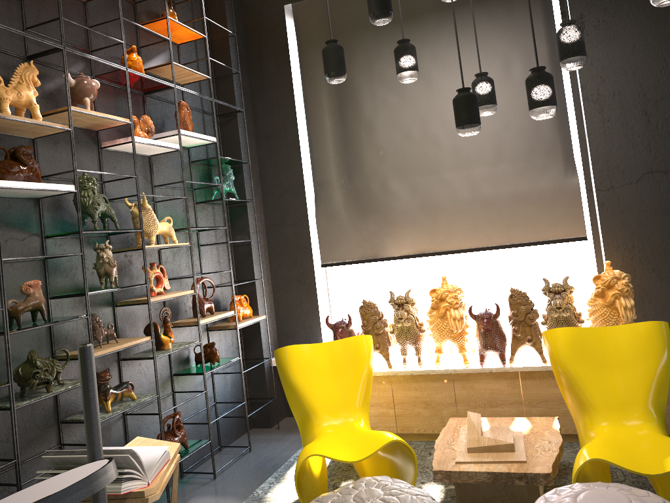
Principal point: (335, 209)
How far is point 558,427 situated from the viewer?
3.32 m

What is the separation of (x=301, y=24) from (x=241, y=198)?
1.66 m

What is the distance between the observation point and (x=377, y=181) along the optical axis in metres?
4.92

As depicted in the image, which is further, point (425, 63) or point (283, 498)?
point (425, 63)

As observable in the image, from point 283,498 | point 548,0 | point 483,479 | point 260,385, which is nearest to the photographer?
point 483,479

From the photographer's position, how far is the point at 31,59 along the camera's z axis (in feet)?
10.7

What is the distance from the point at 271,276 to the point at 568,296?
2.57 meters

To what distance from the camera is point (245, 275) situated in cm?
504

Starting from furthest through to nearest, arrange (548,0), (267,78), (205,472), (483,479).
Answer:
1. (267,78)
2. (548,0)
3. (205,472)
4. (483,479)

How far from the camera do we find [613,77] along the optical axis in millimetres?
4121

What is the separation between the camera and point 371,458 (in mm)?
3598

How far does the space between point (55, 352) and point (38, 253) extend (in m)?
0.55

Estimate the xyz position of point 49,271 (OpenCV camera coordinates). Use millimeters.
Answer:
(-1584, 343, 3210)

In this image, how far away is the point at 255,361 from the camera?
5.00 meters

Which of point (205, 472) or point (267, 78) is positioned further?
point (267, 78)

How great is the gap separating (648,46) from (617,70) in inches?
9.7

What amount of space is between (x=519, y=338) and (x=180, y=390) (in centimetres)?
241

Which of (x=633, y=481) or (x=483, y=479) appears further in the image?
(x=633, y=481)

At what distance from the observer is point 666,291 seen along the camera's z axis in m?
3.99

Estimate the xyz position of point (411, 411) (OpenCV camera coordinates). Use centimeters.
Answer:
(56, 146, 420)

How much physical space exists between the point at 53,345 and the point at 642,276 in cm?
380

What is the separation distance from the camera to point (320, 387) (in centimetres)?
364

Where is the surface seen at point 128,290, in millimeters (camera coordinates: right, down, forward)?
(-1348, 528, 3779)
